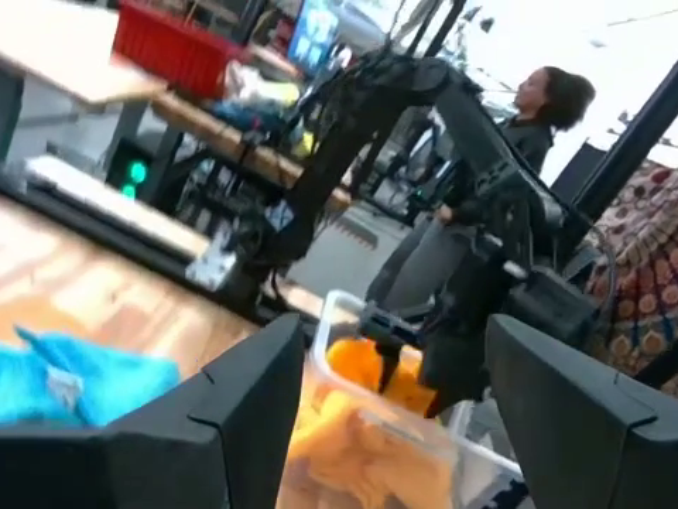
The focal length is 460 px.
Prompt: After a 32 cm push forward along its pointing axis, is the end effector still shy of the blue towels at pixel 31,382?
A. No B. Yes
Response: A

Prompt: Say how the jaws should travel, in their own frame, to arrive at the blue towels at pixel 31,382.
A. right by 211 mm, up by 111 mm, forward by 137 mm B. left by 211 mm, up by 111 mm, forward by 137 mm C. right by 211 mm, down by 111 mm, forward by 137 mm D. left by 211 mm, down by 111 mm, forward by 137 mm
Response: D

